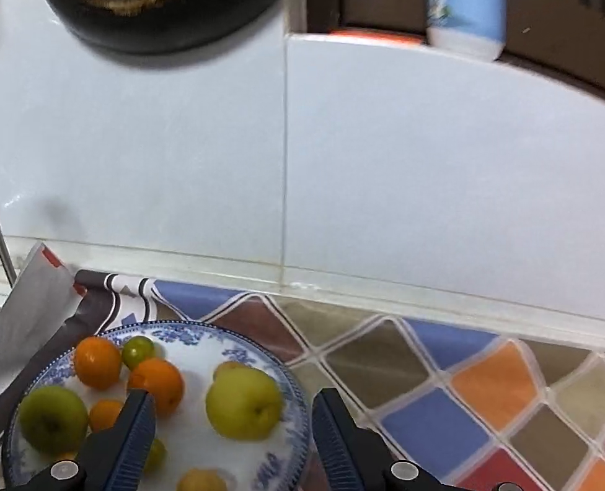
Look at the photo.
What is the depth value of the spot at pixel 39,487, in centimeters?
Around 5.3 centimeters.
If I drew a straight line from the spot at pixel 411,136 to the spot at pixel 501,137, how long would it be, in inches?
Around 2.7 inches.
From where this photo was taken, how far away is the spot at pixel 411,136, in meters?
Around 0.260 meters.
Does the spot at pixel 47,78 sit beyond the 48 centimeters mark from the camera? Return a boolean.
False
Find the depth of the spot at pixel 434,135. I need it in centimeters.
Around 25.6 centimeters.
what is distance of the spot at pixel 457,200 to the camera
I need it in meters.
Around 0.274 meters.
